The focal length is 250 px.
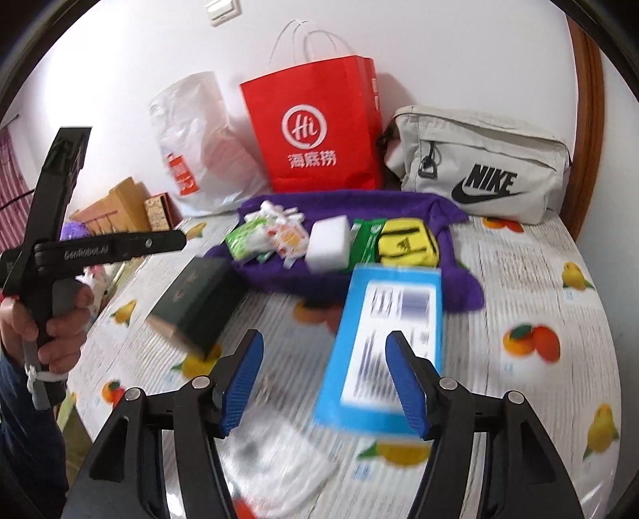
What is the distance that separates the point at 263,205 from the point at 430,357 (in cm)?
35.4

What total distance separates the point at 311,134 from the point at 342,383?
39.5 cm

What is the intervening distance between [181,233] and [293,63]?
0.47 meters

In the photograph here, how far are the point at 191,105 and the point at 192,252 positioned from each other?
11.65 inches

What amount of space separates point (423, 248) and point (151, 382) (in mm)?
399

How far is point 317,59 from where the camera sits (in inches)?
14.61

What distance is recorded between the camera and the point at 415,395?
0.08 meters

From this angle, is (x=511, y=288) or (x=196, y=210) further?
(x=196, y=210)

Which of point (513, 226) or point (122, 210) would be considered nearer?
point (513, 226)

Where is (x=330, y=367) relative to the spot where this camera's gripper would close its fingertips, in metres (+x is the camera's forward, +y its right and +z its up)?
(0.049, 0.003, -0.037)

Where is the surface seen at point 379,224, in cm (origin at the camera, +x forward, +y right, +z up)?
(37.3, 8.5, 7.4)

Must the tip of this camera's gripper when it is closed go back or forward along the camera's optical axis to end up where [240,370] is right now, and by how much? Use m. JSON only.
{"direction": "back", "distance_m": 0.044}

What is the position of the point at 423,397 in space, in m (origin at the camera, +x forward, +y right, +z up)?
(0.070, 0.033, -0.043)

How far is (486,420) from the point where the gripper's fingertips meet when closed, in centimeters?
9.0

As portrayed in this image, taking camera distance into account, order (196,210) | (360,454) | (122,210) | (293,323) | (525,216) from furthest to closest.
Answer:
1. (122,210)
2. (196,210)
3. (525,216)
4. (293,323)
5. (360,454)

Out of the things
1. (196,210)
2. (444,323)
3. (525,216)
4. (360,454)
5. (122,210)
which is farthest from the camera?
(122,210)

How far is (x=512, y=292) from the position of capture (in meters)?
0.25

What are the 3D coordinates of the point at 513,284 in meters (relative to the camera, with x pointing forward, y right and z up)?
(0.255, 0.250, -0.018)

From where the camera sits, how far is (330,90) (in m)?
0.32

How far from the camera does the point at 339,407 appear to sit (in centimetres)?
15.4

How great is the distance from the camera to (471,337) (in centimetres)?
22.4

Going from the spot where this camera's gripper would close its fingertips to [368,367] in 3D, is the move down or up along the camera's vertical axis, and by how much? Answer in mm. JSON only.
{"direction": "down", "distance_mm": 35}

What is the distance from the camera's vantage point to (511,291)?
25.0 centimetres

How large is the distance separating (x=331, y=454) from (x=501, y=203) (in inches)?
16.86

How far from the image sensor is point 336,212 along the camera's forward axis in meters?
0.43

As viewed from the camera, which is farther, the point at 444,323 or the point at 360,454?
the point at 444,323

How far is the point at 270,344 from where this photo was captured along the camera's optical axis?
10.54 inches
